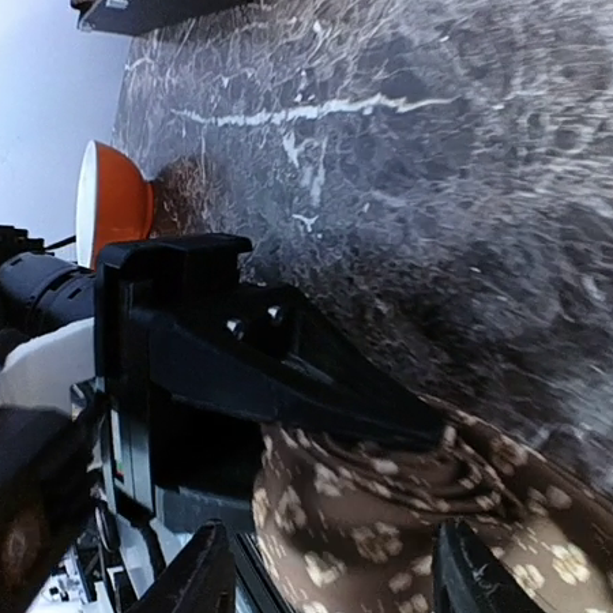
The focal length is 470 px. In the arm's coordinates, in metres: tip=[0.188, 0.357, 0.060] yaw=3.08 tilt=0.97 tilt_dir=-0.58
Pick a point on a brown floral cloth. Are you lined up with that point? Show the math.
Brown floral cloth: pixel (386, 525)
Going straight down, the gripper lands at: (474, 480)
Gap right in the picture ≈ 0.006 m, ignoring height (the point only appears left of the landing spot because of the viewpoint)
Gap up in the picture ≈ 0.003 m
Picture right, in the arm's axes = (cos(yaw), sin(yaw)) = (cos(3.08), sin(3.08)) = (-0.998, 0.062)
Picture up, in the arm's axes = (-sin(yaw), cos(yaw)) = (-0.062, -0.998)
Move = gap right × picture right + gap up × picture up = 0.006 × (-0.998, 0.062) + 0.003 × (-0.062, -0.998) = (-0.006, -0.003) m
Goal = tip + move = (0.188, 0.357) + (-0.006, -0.003) = (0.182, 0.354) m
Distance to move = √((-0.006)² + (-0.003)²) = 0.007 m
Lined up (within 0.02 m)? 0.007 < 0.02, so yes
